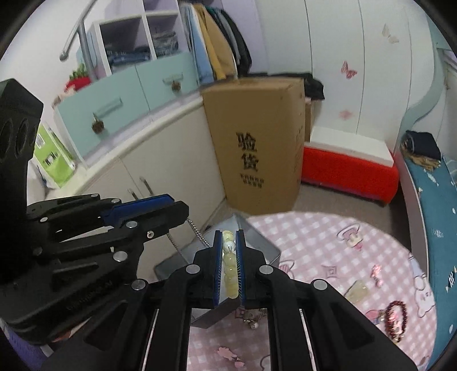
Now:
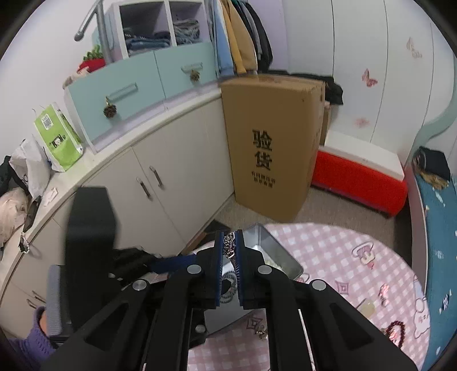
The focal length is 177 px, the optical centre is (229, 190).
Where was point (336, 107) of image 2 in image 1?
[318, 103]
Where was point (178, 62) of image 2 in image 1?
[160, 74]
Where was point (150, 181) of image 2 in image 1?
[141, 191]
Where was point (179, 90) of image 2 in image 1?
[162, 102]
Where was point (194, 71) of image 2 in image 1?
[175, 81]
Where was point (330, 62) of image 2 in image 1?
[308, 59]
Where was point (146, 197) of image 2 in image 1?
hidden
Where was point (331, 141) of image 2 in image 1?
[317, 137]
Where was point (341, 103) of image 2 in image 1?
[323, 98]
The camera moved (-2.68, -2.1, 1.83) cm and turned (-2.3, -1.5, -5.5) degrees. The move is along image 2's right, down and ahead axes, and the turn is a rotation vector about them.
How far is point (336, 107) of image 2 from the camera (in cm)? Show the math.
Match in image 1: (318, 103)
Lens distortion: too large to triangulate
Depth ≈ 104.3 cm
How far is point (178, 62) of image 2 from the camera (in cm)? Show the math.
Match in image 1: (160, 74)
Lens distortion: too large to triangulate
Depth ≈ 61.8 cm
